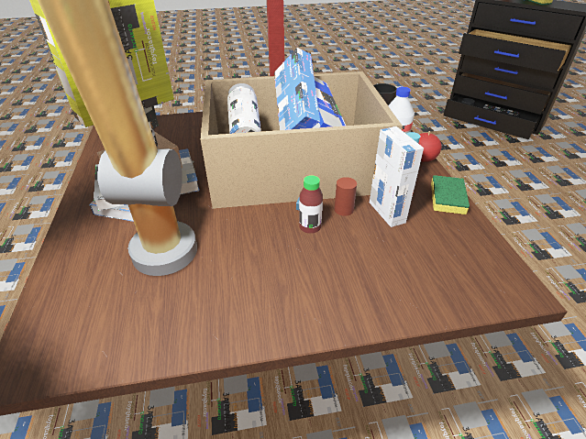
Between the cylinder at (345, 196) and the surface at (268, 103), the one that comes first in depth is the cylinder at (345, 196).
Between the jar at (243, 109) and the box at (394, 175), the distance is 34.0 centimeters.
As for the jar at (243, 109) and the surface at (161, 123), the farther away is the surface at (161, 123).
Of the pair the surface at (272, 397) and the bottle at (311, 205), the one farther out is the surface at (272, 397).
